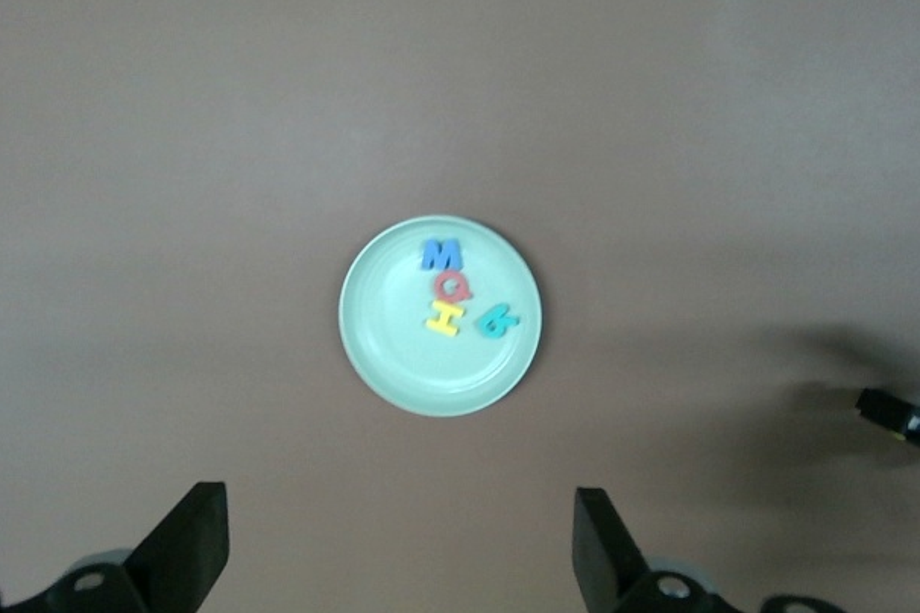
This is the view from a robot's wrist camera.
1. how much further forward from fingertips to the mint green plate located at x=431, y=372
44.1 cm
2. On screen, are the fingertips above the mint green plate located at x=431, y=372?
no
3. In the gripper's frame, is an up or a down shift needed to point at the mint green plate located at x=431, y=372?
down
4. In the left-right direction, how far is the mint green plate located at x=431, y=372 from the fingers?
right: 0.2 cm
